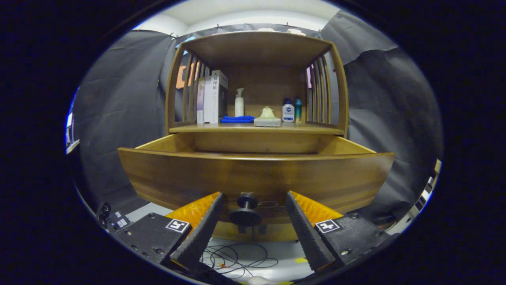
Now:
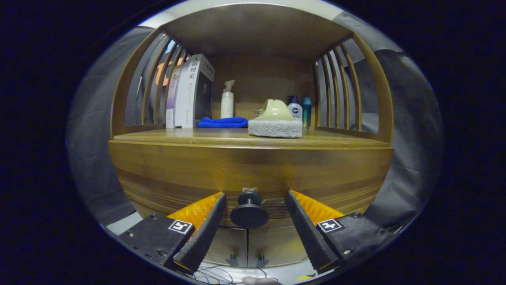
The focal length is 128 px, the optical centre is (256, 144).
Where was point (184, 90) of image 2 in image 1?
[210, 97]
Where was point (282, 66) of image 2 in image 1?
[279, 74]
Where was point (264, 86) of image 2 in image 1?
[266, 90]
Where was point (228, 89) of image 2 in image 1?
[239, 95]
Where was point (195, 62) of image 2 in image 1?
[215, 76]
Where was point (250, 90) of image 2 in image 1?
[255, 94]
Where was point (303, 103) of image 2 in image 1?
[295, 103]
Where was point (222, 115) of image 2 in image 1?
[236, 114]
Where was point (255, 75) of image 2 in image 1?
[258, 83]
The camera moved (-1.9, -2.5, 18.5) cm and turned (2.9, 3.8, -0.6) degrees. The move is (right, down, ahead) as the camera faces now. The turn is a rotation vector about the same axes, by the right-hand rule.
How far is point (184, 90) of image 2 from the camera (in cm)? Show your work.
In image 1: (210, 97)
Lens distortion: too large to triangulate
Estimated depth ≈ 28.7 cm
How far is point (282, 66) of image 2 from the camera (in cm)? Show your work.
In image 1: (279, 74)
Lens distortion: too large to triangulate
Estimated depth ≈ 43.4 cm
